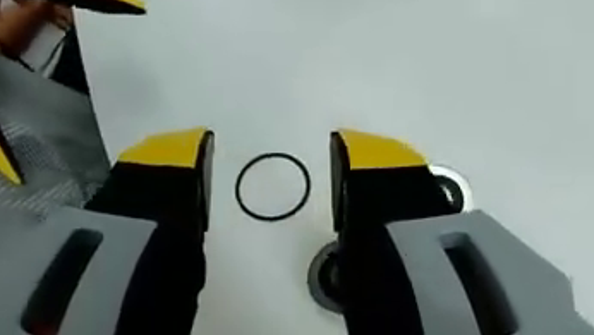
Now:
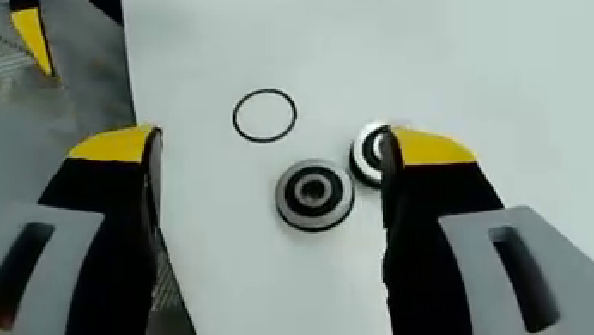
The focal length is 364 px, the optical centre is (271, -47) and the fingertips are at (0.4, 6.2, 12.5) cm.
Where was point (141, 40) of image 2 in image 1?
[112, 108]
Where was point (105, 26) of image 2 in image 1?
[70, 102]
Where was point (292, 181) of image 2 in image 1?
[327, 264]
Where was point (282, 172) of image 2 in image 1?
[312, 256]
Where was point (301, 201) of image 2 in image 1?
[337, 287]
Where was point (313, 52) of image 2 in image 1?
[293, 87]
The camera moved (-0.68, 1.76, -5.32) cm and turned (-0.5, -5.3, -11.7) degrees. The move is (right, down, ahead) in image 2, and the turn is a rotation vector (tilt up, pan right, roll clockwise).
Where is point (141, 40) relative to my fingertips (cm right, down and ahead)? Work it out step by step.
Match in image 1: (112, 108)
Lens distortion: too large to triangulate
Estimated depth ≈ 30.9 cm
Right of the camera ≈ -11.8 cm
Down from the camera ≈ 7.9 cm
Offset = (right, down, depth) − fingertips = (-11.8, 7.9, 30.9) − (0.4, 6.2, 12.5) = (-12.2, 1.7, 18.4) cm
Between the fingers? no
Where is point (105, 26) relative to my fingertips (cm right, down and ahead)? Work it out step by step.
Match in image 1: (70, 102)
Lens distortion: too large to triangulate
Estimated depth ≈ 32.1 cm
Right of the camera ≈ -16.1 cm
Down from the camera ≈ 7.1 cm
Offset = (right, down, depth) − fingertips = (-16.1, 7.1, 32.1) − (0.4, 6.2, 12.5) = (-16.5, 0.9, 19.6) cm
Between the fingers? no
